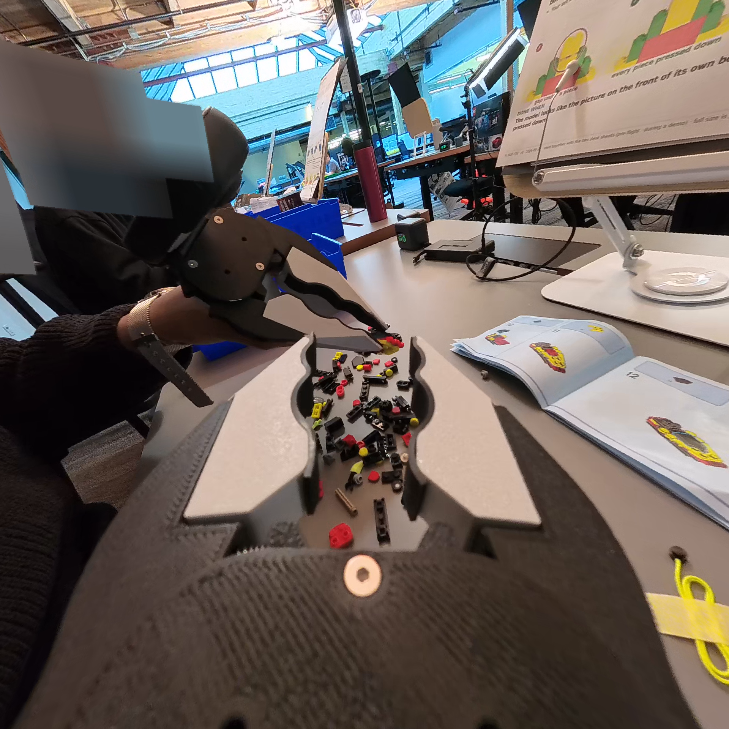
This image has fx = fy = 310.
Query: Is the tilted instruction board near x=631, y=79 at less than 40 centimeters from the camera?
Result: Yes
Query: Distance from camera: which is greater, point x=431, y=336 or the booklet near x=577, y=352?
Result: point x=431, y=336
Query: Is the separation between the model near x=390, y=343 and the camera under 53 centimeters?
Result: Yes
